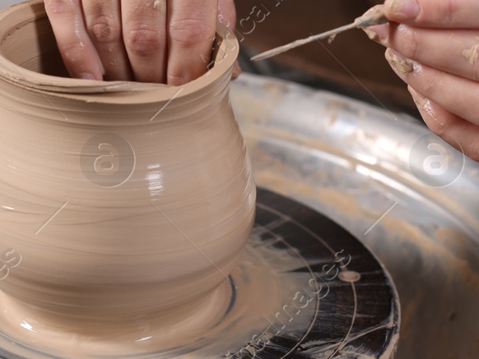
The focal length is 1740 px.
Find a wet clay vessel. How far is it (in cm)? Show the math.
Position in the image: (100, 197)
Edge pixels: (11, 7), (174, 344)
Size in pixels = √((174 − 11)² + (344 − 7)²) = 374 px
Actual size ≈ 13.9 cm
Depth = focal length × actual size / size in pixels = 1740 × 13.9 / 374 = 64.7 cm
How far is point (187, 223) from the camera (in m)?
0.646
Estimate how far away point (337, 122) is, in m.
0.804
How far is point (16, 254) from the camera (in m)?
0.643
